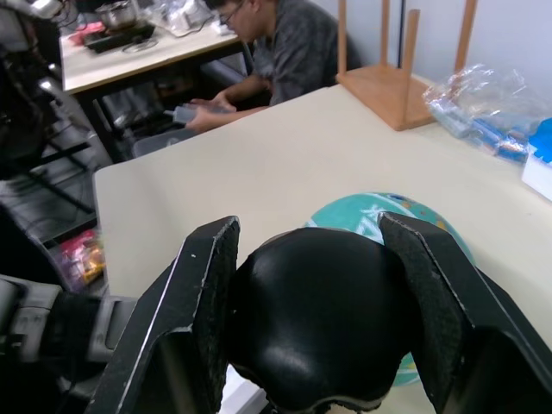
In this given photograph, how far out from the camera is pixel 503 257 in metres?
0.432

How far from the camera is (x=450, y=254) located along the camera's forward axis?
0.226ft

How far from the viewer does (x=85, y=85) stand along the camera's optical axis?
1.291m

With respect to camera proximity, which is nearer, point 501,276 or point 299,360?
point 299,360

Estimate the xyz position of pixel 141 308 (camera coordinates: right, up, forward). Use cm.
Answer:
(-2.5, -1.9, 6.2)

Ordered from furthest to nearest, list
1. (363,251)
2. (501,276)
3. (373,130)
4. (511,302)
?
(373,130)
(501,276)
(363,251)
(511,302)

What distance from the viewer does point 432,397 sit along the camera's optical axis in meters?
0.068

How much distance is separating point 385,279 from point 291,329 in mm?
25

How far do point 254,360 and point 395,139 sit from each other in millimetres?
670

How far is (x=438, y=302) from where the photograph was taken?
65 millimetres

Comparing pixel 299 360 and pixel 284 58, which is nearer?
pixel 299 360

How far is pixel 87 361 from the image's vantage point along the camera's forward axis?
32.2 centimetres

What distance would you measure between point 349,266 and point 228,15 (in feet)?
4.633

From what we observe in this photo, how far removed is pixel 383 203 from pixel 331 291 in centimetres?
24.2

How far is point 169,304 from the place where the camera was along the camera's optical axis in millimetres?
61

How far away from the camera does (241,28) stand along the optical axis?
1297mm

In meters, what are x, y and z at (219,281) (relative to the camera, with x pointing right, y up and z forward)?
(-0.013, -0.017, 0.075)

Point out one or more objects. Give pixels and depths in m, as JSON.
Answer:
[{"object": "person", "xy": [285, 44], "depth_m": 1.153}]
